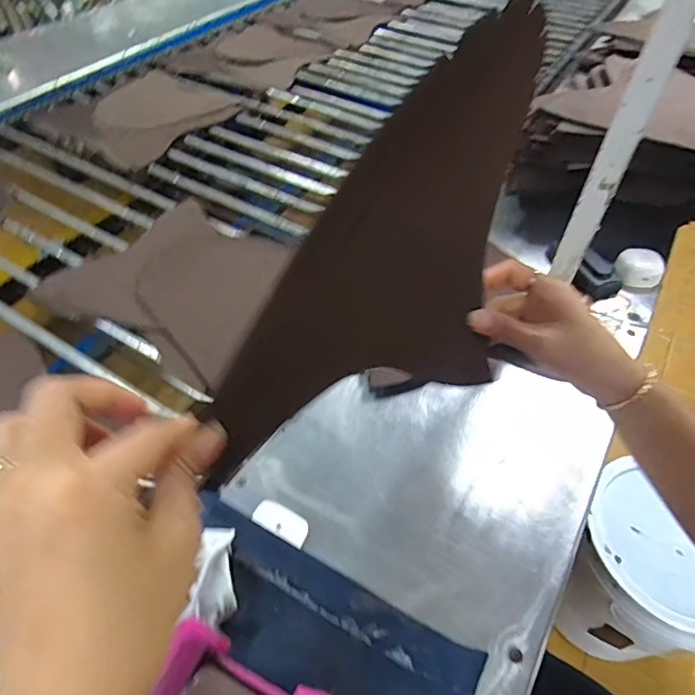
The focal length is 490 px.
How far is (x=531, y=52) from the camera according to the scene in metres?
0.257

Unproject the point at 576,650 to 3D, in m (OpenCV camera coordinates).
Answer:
(0.479, 0.634, 1.036)

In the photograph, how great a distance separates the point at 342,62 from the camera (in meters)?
1.108

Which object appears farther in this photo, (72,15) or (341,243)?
(72,15)

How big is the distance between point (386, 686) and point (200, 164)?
81.2cm

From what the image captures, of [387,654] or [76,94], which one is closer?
[387,654]

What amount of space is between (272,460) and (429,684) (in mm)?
231

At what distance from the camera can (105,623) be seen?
0.156 meters

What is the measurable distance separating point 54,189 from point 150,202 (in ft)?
0.539

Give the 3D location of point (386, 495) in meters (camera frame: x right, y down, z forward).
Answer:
(0.037, 0.141, 0.470)

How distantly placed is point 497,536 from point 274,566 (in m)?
0.199

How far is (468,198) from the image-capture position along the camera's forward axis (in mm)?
336

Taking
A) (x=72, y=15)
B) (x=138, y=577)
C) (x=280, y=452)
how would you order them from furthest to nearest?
(x=72, y=15), (x=280, y=452), (x=138, y=577)

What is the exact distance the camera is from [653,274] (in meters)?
0.639

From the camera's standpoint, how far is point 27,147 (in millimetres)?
884

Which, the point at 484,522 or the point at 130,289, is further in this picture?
the point at 130,289

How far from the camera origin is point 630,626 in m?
0.811

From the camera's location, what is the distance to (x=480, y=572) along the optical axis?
0.428 meters

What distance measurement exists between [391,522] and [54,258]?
1.948 ft

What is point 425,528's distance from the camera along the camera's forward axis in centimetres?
45.0

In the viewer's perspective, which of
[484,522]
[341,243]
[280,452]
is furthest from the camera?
[280,452]

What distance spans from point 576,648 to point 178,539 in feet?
3.776

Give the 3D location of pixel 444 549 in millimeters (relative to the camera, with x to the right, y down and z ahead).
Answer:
(86, 179, 438)
